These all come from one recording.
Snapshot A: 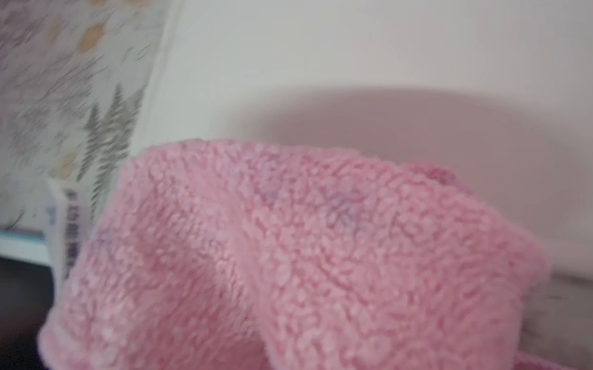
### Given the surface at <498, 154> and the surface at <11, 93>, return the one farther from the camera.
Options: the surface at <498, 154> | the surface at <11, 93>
the surface at <11, 93>

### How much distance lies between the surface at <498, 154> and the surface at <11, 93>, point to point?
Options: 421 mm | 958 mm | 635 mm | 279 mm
279 mm

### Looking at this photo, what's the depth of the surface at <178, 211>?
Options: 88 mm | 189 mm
88 mm

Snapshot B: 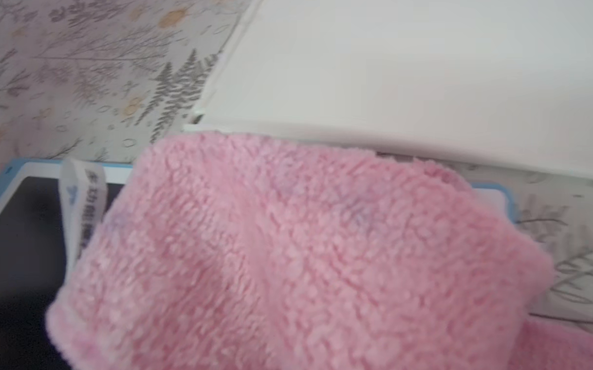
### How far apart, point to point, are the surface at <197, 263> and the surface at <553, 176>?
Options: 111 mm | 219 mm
111 mm

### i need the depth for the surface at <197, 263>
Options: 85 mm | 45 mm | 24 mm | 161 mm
85 mm

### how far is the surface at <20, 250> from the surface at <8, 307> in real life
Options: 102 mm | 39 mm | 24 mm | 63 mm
24 mm

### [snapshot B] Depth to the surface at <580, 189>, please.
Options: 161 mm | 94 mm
94 mm

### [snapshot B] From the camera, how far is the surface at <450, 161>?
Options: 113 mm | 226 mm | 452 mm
113 mm

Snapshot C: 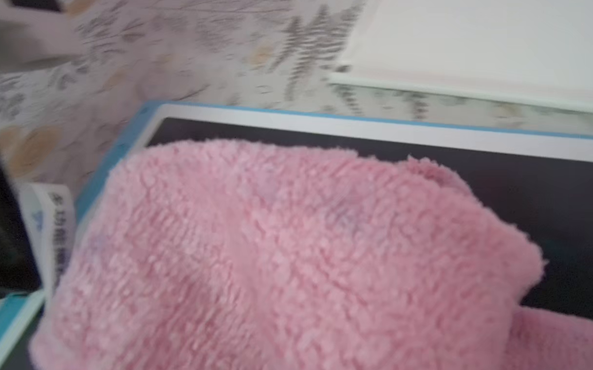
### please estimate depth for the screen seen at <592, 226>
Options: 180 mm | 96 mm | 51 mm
96 mm

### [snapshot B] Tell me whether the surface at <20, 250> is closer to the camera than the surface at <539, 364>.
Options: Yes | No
No

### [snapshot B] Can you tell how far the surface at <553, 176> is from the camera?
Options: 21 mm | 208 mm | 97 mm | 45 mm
97 mm

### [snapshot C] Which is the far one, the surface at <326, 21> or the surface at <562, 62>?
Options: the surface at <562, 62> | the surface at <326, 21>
the surface at <326, 21>

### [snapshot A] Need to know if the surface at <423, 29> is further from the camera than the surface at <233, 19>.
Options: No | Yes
No

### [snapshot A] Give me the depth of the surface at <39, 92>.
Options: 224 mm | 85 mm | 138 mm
224 mm

